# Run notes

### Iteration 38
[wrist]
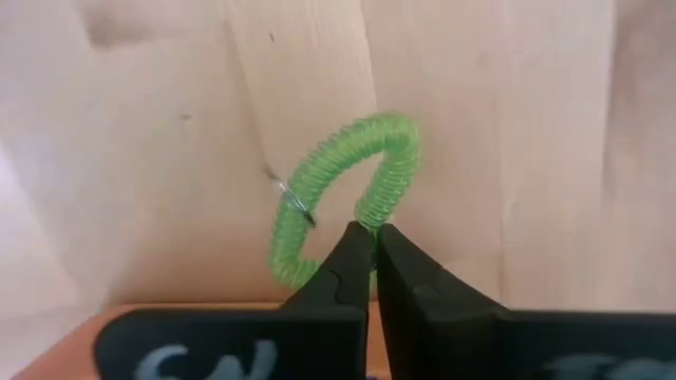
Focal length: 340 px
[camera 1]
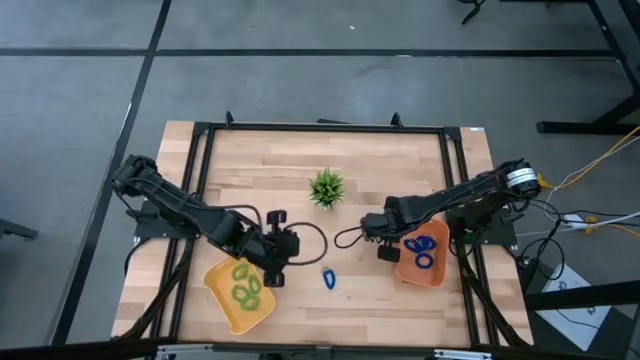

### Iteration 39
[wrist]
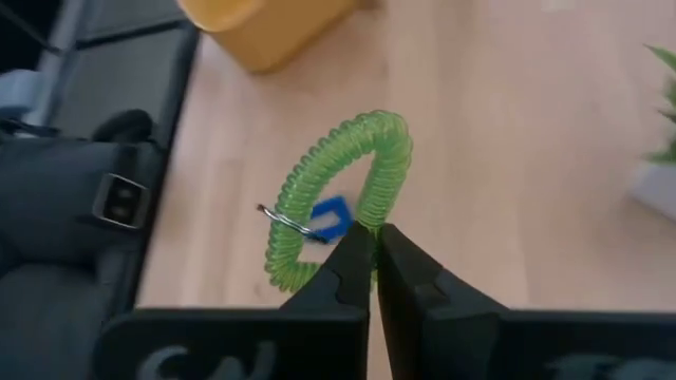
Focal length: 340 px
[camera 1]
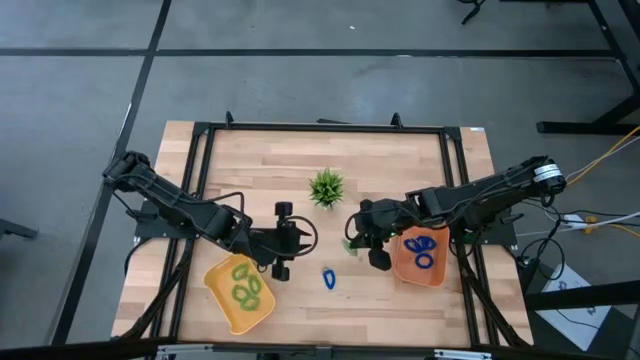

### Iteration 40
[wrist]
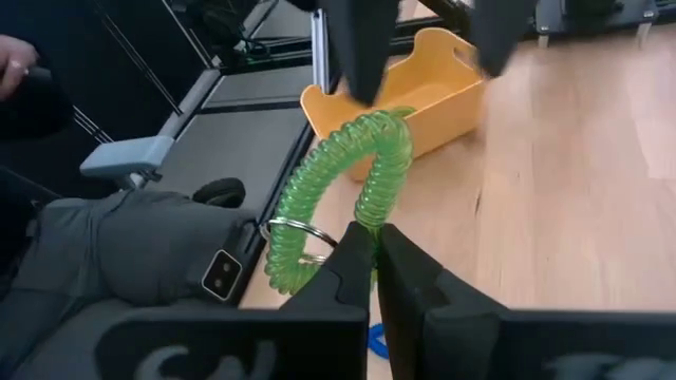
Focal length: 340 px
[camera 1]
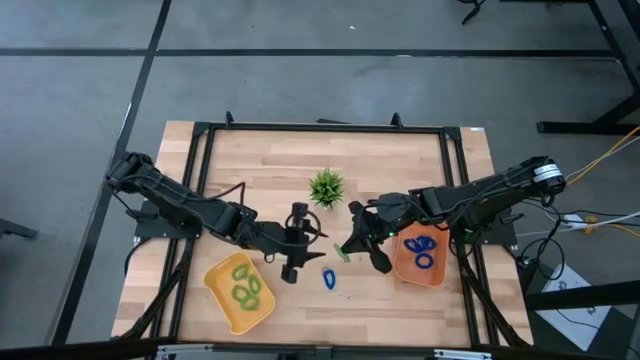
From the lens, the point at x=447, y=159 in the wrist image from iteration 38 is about 140 mm away.
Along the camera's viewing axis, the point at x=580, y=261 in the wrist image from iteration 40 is 290 mm out.
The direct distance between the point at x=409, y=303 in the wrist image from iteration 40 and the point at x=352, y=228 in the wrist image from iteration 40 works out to 37 mm.
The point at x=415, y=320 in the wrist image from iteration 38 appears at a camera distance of 65 mm.
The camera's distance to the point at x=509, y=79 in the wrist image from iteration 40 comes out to 451 mm.
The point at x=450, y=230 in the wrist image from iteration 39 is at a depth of 262 mm.
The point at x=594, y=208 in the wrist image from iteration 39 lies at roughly 240 mm from the camera.
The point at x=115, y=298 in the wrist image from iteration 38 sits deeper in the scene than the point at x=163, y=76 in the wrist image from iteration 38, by 28 mm.
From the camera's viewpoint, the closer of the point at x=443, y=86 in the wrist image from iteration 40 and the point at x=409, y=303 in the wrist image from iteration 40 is the point at x=409, y=303 in the wrist image from iteration 40.
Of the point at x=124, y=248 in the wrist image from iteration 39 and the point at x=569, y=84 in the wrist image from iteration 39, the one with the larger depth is the point at x=124, y=248 in the wrist image from iteration 39.
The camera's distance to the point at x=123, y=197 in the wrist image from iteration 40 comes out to 740 mm.
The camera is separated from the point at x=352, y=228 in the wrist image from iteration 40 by 101 mm.
